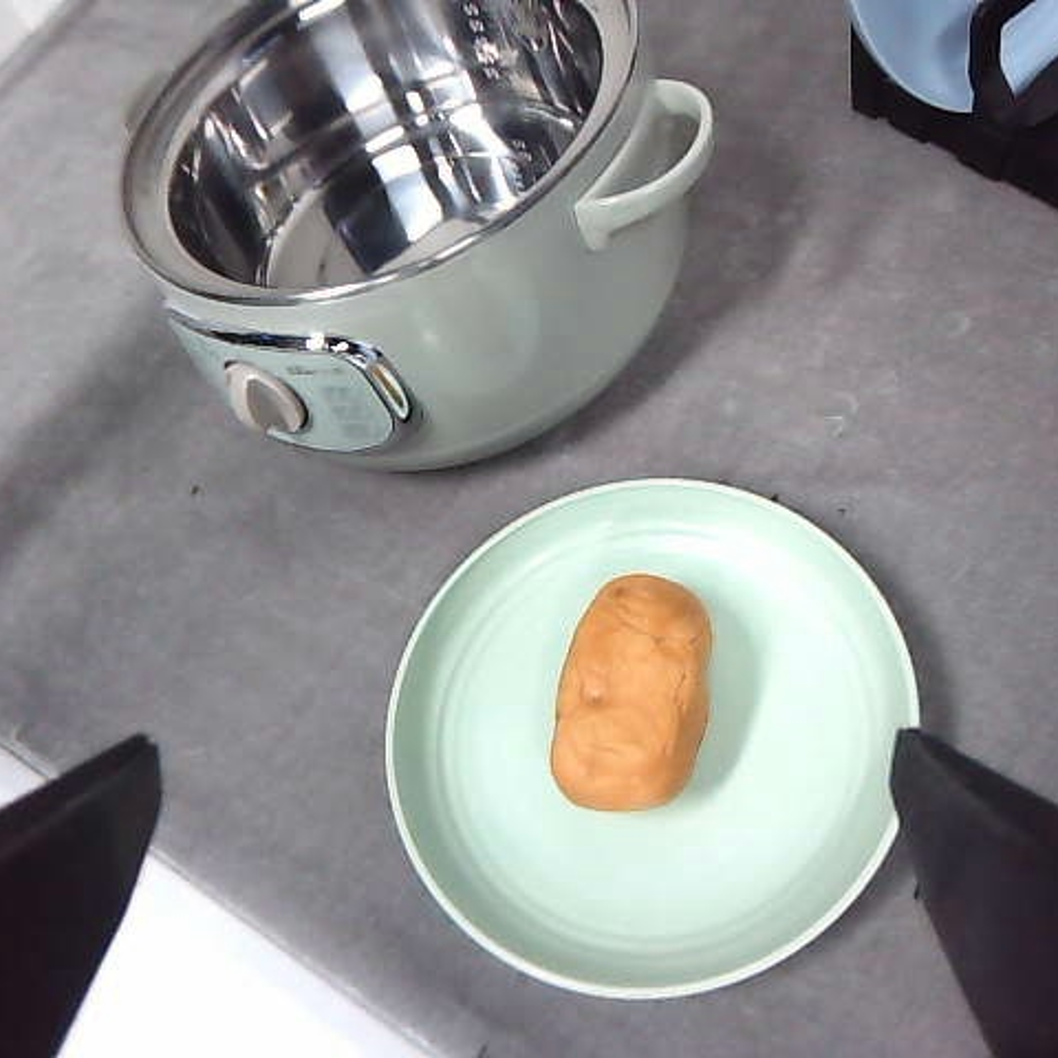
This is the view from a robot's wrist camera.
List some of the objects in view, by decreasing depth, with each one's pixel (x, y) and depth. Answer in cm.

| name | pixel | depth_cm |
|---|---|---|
| light green plate | [785, 814] | 35.7 |
| brown bread roll | [631, 713] | 34.3 |

